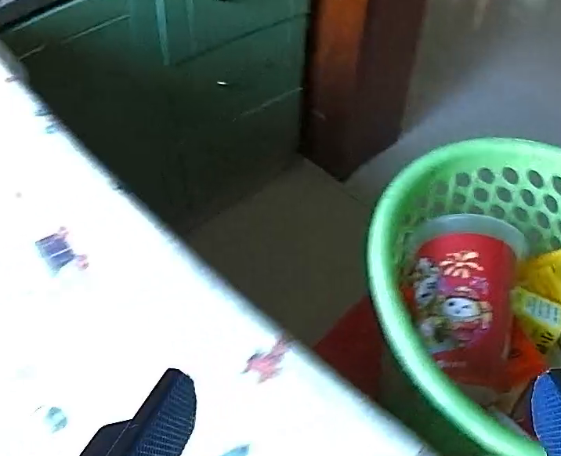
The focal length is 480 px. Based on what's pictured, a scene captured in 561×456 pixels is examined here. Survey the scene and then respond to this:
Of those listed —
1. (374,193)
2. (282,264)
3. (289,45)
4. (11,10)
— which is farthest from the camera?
(374,193)

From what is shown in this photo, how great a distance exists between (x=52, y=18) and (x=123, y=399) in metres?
0.706

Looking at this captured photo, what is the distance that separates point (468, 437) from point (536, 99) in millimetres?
1945

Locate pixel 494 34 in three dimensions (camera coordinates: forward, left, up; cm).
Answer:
(222.0, -108.2, 103.5)

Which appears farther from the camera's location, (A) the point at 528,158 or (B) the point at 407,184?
(A) the point at 528,158

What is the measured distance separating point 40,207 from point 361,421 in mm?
237

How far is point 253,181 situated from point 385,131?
0.440 metres

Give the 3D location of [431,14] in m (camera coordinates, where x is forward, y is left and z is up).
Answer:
(2.325, -0.767, 1.157)

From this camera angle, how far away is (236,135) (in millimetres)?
1190

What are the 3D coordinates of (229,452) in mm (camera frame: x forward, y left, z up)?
(193, 25, -96)

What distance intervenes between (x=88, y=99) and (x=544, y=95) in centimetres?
184.5

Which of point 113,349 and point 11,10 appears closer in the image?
point 113,349

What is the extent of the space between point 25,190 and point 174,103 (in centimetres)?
72.7

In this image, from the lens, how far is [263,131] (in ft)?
4.096

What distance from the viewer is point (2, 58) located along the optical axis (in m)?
0.458

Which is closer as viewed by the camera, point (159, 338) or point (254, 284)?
point (159, 338)

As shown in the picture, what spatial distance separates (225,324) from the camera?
0.236 m

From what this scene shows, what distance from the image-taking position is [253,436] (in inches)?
7.80

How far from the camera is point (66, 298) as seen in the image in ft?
0.807

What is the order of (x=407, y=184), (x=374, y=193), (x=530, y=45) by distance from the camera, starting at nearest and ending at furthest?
(x=407, y=184) → (x=374, y=193) → (x=530, y=45)

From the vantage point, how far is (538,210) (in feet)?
1.271

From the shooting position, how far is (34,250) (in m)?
0.268

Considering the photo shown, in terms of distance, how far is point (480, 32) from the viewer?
221.3 cm
